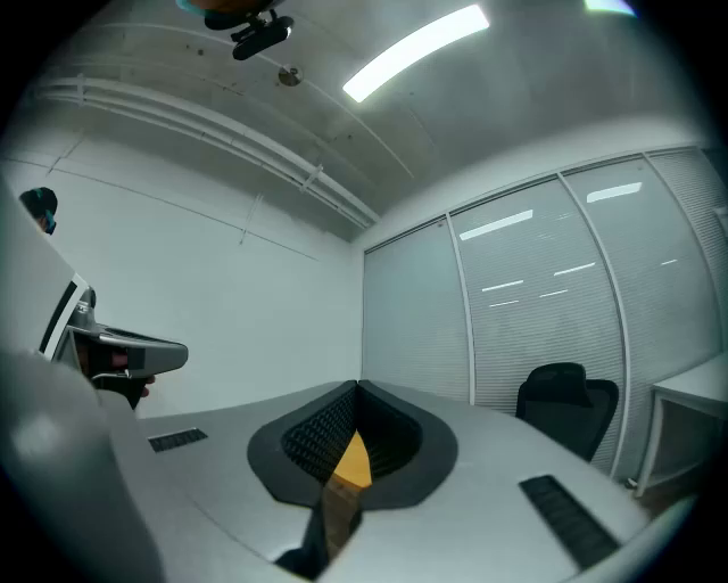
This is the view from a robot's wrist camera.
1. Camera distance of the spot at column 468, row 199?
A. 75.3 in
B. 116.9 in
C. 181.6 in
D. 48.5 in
D
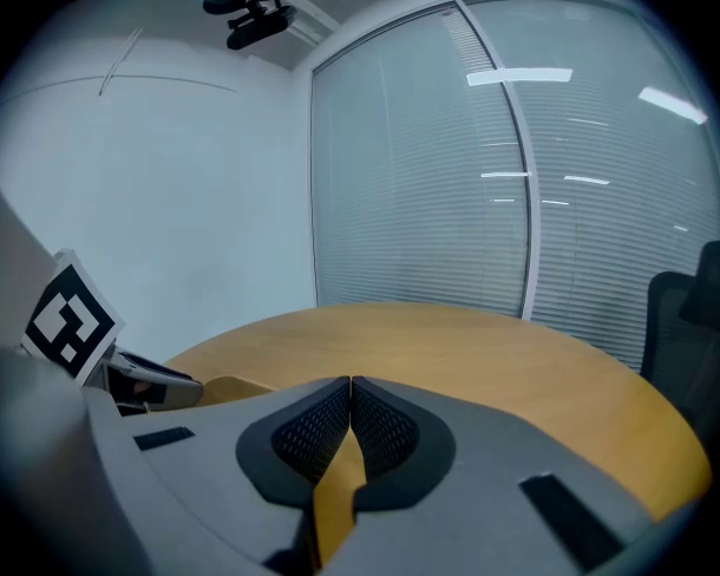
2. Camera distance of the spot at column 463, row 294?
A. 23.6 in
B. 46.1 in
A
